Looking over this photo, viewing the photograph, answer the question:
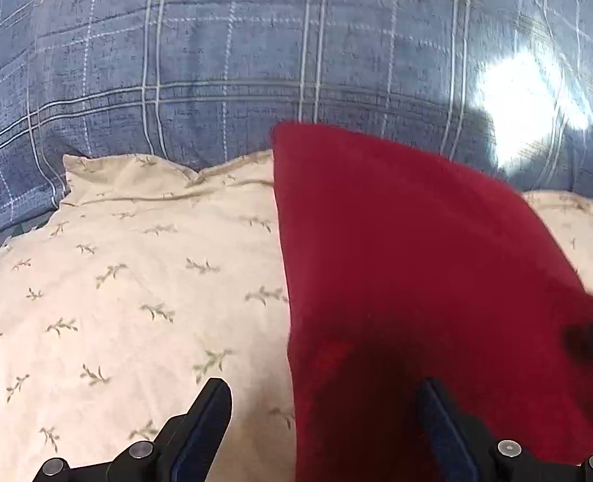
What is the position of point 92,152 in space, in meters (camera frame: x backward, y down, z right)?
(-0.285, -0.097, -0.205)

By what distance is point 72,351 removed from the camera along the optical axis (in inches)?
6.31

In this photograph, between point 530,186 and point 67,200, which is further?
point 530,186

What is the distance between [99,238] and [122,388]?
0.453 feet

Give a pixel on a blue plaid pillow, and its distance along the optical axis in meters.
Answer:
[266, 44], 0.274 meters

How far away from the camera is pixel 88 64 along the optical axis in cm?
25.1

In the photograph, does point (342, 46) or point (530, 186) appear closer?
point (342, 46)

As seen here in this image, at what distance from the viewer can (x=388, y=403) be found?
0.378ft

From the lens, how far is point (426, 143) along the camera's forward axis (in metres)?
0.323

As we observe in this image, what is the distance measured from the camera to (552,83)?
0.281 m

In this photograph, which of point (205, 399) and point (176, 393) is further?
point (176, 393)

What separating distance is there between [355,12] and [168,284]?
0.957 feet

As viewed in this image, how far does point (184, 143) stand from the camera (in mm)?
302

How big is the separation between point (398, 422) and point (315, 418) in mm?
33

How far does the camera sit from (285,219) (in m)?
0.195

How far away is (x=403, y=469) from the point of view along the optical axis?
0.101m

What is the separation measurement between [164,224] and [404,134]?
0.242 meters

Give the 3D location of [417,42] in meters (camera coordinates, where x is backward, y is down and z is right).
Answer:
(-0.279, -0.207, 0.115)

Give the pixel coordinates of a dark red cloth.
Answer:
(429, 294)
